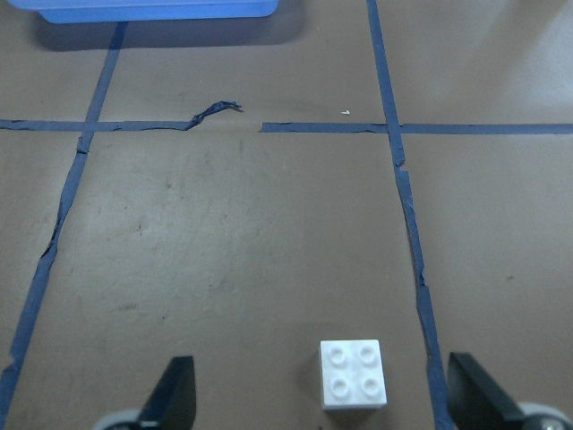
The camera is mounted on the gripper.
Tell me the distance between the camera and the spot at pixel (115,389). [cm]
around 22.9 cm
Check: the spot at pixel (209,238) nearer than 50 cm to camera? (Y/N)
Y
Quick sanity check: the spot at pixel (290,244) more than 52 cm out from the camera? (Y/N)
N
